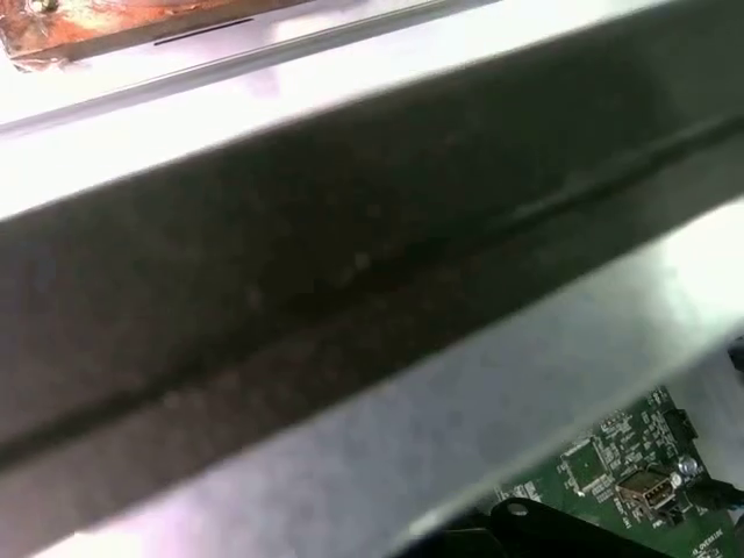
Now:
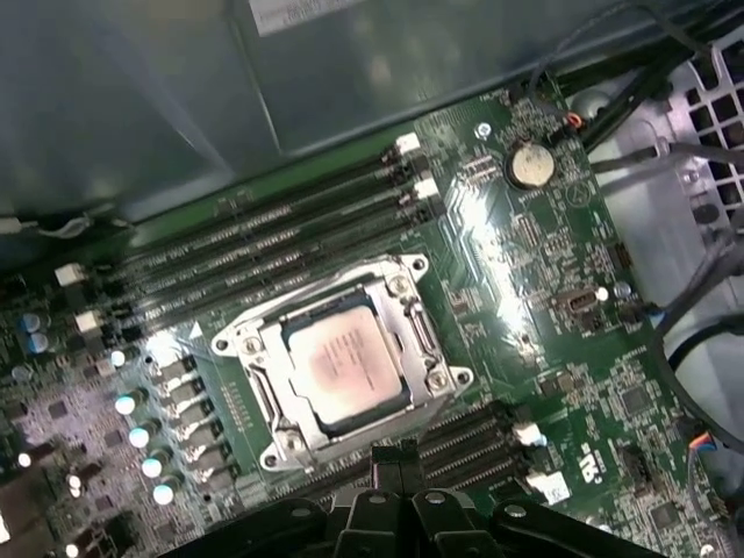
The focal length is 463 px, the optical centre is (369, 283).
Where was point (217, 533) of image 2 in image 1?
on the gripper
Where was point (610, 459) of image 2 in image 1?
out of view
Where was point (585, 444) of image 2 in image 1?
out of view
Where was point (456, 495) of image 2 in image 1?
on the gripper
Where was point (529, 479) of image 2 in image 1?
out of view
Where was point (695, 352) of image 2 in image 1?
out of view
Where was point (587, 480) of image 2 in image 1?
out of view
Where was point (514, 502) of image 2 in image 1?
on the gripper
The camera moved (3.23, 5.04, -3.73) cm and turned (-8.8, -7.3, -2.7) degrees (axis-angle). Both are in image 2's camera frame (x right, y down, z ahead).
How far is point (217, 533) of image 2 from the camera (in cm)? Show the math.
Same point in image 1: it moves with the camera, so can't triangulate
Depth by eye ≈ 8.8 cm
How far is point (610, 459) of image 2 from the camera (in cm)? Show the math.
Same point in image 1: out of view, so can't triangulate
Depth by eye ≈ 21.9 cm
